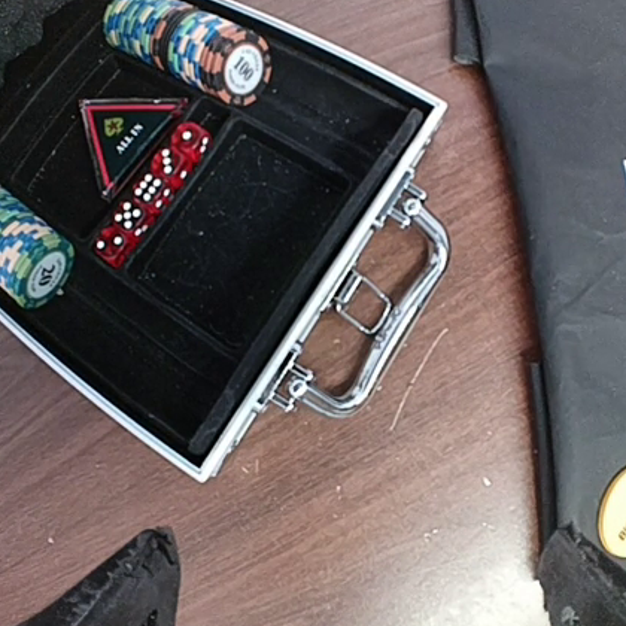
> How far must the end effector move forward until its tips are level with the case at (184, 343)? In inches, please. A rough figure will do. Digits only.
5
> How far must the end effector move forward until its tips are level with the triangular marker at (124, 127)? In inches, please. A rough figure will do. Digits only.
8
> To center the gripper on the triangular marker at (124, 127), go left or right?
left
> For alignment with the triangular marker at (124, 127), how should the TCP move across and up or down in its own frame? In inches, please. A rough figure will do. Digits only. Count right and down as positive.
(-5, -3)
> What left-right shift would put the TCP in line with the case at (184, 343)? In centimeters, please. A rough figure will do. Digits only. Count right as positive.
-8
